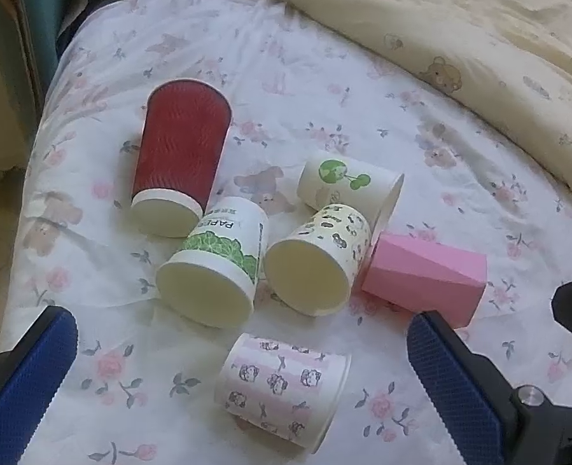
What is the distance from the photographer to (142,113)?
0.40 m

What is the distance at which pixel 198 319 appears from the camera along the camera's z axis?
28.3 cm

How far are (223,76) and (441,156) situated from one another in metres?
0.30

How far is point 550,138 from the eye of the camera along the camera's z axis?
443 mm

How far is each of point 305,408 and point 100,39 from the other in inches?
20.33

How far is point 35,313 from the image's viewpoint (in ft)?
0.80

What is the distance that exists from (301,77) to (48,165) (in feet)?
1.13

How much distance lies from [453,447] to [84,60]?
0.58 meters

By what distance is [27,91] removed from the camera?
41.0 centimetres

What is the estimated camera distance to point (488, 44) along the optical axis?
20.90 inches

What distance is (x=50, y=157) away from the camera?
32.9 centimetres

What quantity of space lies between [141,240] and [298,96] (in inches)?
11.14

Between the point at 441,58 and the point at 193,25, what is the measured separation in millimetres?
385

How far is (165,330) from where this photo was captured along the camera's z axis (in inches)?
10.85

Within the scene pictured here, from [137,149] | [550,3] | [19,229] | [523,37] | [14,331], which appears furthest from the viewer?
[550,3]

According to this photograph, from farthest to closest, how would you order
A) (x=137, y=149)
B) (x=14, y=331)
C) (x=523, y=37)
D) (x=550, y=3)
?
(x=550, y=3)
(x=523, y=37)
(x=137, y=149)
(x=14, y=331)

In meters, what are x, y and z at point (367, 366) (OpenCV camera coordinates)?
(0.066, 0.106, 0.294)

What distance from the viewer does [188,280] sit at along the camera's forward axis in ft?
0.84

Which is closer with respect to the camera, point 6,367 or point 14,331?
point 6,367

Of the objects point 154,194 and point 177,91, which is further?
point 177,91

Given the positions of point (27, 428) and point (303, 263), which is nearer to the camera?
point (27, 428)

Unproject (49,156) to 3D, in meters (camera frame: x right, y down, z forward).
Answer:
(-0.231, -0.072, 0.331)

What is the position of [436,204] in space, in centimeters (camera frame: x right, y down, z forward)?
(16.9, -2.9, 41.7)
